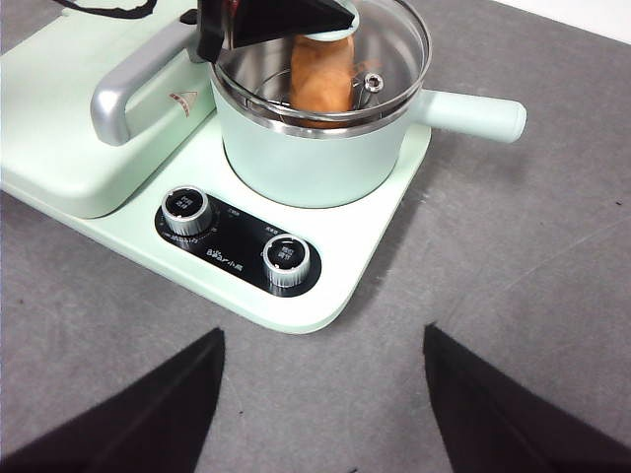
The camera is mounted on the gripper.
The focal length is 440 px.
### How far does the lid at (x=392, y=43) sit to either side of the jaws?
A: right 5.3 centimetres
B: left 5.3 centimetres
A

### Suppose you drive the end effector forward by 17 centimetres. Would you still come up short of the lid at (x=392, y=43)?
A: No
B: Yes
B

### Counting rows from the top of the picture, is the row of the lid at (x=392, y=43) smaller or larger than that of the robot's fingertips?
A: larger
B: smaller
B

